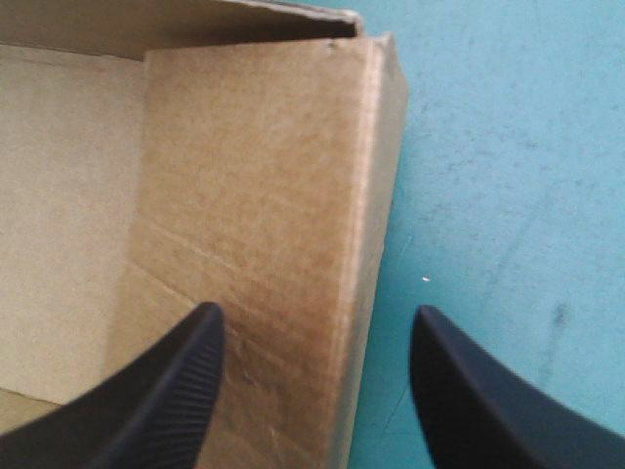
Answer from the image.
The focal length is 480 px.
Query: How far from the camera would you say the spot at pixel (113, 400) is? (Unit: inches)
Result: 3.0 in.
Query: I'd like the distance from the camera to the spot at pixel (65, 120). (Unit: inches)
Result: Approximately 10.2 in.
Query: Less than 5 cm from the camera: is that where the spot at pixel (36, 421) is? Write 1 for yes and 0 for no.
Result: 0
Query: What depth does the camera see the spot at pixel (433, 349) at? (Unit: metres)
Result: Roughly 0.103 m.
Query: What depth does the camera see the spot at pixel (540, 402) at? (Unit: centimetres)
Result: 7.9 cm or so.
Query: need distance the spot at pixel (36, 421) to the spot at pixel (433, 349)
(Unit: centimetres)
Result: The distance is about 7.3 cm.
